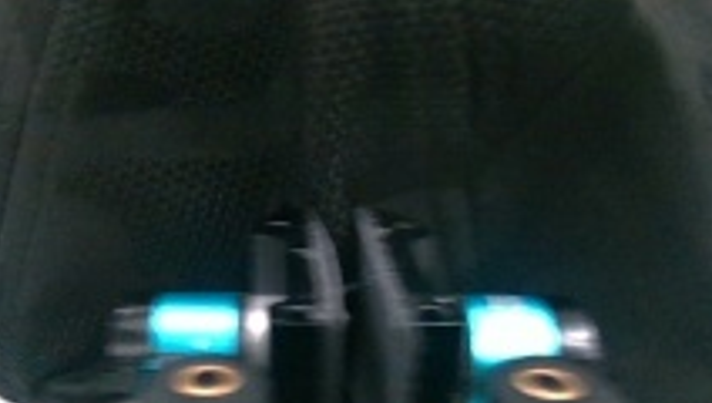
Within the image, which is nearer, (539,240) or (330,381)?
(330,381)

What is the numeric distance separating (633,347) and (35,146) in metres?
0.094

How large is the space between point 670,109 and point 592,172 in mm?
12

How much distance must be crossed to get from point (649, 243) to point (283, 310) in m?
0.055

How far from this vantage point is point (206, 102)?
3.81 inches

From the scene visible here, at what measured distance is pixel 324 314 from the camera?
0.276ft

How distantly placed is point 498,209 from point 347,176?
2.2 centimetres

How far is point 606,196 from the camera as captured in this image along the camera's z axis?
0.343ft

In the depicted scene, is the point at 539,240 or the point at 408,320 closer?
the point at 408,320

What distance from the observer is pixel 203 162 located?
0.325 ft

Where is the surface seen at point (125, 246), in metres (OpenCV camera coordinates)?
(-0.033, 0.007, 0.103)

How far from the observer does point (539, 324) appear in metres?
0.089

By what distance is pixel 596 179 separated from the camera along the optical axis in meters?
0.104

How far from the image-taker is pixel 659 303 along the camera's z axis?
112 millimetres

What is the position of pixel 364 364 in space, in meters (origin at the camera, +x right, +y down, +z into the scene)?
(0.001, 0.020, 0.090)

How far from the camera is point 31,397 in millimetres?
119

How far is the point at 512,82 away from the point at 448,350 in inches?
1.43

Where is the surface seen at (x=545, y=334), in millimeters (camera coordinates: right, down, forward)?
(22, 16, 87)

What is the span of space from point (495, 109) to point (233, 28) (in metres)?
0.035

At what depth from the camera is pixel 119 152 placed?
0.098 meters
